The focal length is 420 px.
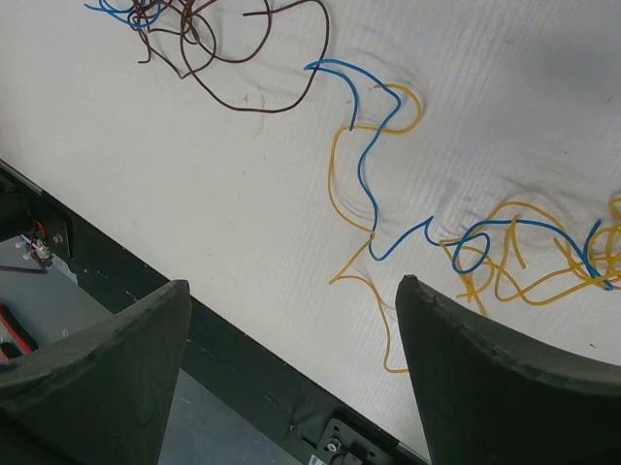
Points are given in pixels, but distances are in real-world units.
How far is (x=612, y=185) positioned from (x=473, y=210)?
7.1 centimetres

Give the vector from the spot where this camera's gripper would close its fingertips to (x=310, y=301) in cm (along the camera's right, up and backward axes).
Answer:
(0.7, -4.2, -21.9)

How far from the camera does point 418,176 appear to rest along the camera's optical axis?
0.274 meters

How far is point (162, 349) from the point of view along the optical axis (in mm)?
116

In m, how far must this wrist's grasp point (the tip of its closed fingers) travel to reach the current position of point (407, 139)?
0.159

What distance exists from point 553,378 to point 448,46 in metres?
0.219

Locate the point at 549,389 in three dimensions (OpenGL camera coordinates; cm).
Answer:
(3.5, -2.3, -6.1)

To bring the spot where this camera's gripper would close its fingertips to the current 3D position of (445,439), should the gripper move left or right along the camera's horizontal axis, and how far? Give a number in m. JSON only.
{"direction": "right", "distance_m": 0.040}

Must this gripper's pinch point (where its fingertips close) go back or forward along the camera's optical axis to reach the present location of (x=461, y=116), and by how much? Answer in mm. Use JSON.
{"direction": "forward", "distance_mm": 98}

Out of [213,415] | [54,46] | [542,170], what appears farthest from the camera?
[213,415]

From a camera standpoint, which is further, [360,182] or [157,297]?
[360,182]

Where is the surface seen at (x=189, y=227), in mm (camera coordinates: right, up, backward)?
(-121, 5, -415)

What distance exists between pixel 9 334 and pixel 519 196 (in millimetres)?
969

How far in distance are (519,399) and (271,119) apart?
0.916ft

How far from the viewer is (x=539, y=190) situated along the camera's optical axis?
0.790 ft

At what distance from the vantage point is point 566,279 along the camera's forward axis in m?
0.252

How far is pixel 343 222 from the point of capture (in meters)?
0.318

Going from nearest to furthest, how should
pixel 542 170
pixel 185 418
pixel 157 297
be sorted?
1. pixel 157 297
2. pixel 542 170
3. pixel 185 418

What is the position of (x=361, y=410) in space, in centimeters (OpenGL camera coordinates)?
(4.7, -16.5, -38.7)

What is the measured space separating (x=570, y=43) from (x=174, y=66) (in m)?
0.280

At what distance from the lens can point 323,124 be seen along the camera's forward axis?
0.295m

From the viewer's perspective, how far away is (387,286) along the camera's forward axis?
1.048 ft

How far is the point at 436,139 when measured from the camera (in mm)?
260

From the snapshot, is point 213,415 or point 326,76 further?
point 213,415

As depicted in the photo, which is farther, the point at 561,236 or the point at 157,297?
the point at 561,236

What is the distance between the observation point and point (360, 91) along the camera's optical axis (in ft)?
0.894

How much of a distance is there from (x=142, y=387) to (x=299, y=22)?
0.823 ft
